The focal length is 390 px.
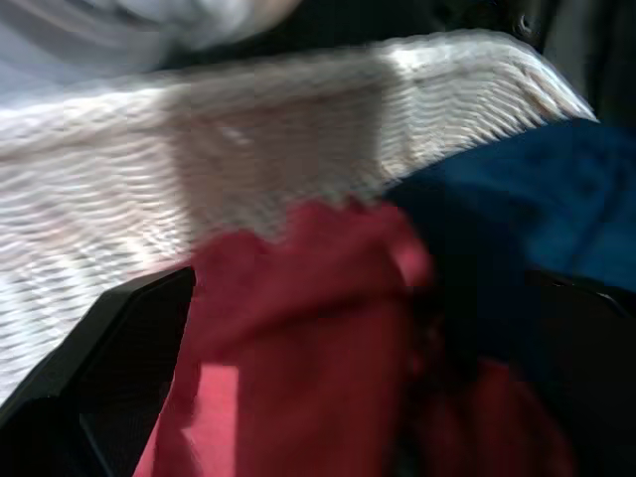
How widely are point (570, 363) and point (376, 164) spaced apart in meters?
0.114

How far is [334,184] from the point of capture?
6.82 inches

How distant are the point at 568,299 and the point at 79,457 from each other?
101 mm

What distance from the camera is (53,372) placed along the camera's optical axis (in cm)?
6.2

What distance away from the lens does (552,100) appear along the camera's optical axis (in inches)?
7.46

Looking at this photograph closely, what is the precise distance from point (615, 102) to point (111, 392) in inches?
9.10

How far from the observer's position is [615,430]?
2.94 inches

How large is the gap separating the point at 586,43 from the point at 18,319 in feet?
0.872

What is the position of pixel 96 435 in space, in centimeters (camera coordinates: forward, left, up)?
(6.6, 3.7, -3.3)

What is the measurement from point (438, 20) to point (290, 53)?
72 mm

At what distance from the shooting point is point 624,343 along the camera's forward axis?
0.238 ft

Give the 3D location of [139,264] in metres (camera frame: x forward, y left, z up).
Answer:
(0.150, 0.067, -0.009)

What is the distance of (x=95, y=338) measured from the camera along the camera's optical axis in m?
0.069

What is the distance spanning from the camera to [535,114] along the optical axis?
0.195 metres

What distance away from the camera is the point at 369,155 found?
0.171 m

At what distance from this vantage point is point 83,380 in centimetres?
6.3

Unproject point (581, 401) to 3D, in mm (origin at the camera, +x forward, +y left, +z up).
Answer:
(82, -57, -34)
